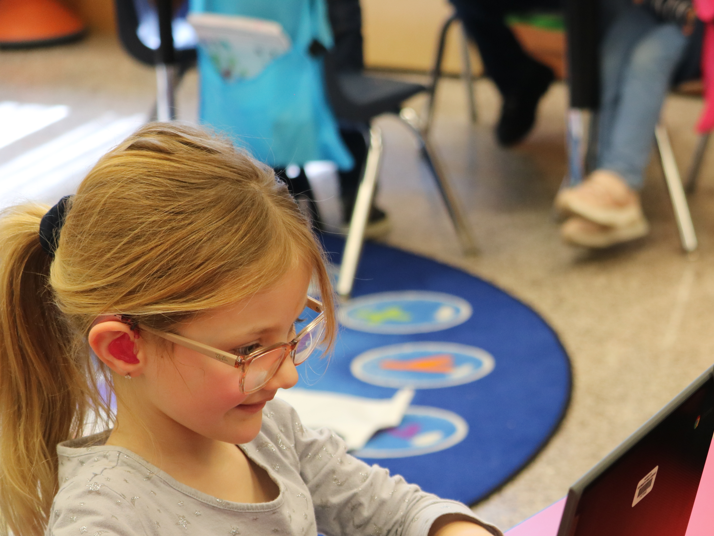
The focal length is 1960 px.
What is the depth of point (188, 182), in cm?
141.6
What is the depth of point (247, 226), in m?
1.42
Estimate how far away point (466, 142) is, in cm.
471.6
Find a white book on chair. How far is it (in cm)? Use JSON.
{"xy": [239, 43], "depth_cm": 320.2}
